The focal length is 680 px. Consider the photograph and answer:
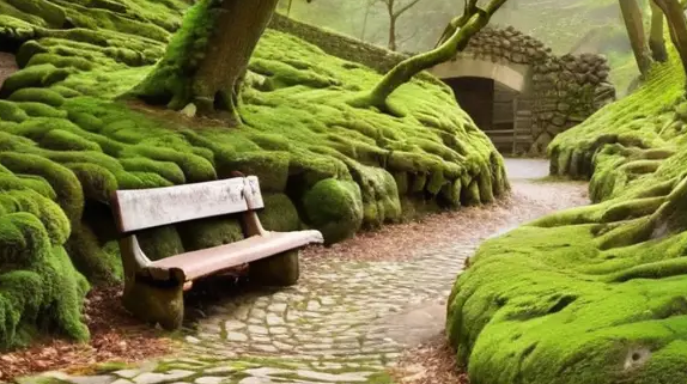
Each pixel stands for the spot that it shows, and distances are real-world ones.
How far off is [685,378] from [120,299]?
4236mm

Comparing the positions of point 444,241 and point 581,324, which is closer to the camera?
point 581,324

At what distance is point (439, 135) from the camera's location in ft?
43.9

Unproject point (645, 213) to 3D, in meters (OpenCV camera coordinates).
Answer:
(2.48, 0.18, 5.49)

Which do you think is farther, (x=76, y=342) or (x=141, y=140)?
(x=141, y=140)

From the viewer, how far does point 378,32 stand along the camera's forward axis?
43.6 metres

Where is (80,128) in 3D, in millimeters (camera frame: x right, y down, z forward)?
(-2802, -680, 7303)

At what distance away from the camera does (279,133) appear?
9481 millimetres

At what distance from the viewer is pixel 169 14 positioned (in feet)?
49.6

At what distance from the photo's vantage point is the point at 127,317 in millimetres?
5224

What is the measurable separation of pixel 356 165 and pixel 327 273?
2.72 m

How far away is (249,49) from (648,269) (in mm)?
6248

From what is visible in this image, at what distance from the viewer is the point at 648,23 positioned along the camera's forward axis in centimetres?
2204

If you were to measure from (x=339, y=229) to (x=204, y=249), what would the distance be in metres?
2.76

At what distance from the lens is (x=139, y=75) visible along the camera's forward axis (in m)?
9.89

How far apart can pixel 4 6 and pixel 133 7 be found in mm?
3269

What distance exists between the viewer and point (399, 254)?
28.3 ft

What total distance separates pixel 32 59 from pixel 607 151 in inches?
474

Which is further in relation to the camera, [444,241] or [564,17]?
[564,17]

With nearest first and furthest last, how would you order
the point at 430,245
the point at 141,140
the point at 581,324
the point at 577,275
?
the point at 581,324 < the point at 577,275 < the point at 141,140 < the point at 430,245

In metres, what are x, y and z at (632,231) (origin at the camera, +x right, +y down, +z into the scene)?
(2.12, 0.29, 4.91)

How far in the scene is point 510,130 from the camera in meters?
27.8

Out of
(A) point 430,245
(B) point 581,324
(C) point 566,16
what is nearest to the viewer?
(B) point 581,324
